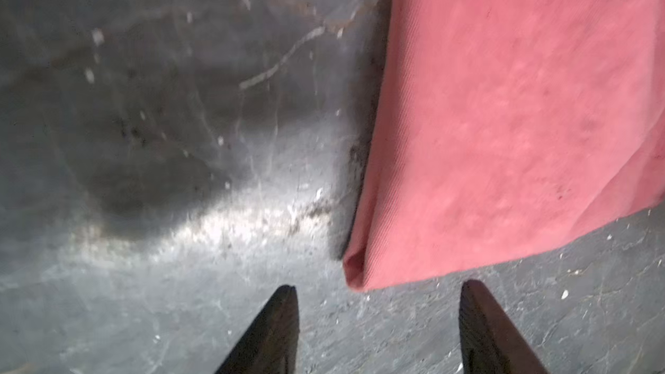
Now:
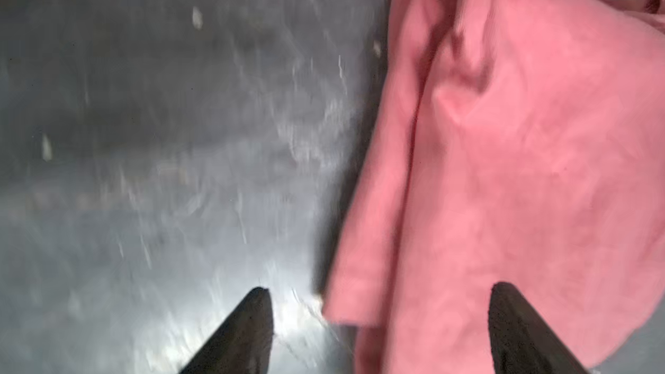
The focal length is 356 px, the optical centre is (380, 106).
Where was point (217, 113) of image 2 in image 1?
out of view
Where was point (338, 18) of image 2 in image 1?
out of view
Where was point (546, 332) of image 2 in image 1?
on the gripper
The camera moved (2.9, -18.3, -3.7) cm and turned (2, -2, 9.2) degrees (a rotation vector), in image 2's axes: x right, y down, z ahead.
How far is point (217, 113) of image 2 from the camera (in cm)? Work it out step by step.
Same point in image 1: out of view, so can't triangulate
Depth ≈ 12.9 cm
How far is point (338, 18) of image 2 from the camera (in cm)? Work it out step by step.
Same point in image 1: out of view, so can't triangulate
Depth ≈ 14.7 cm
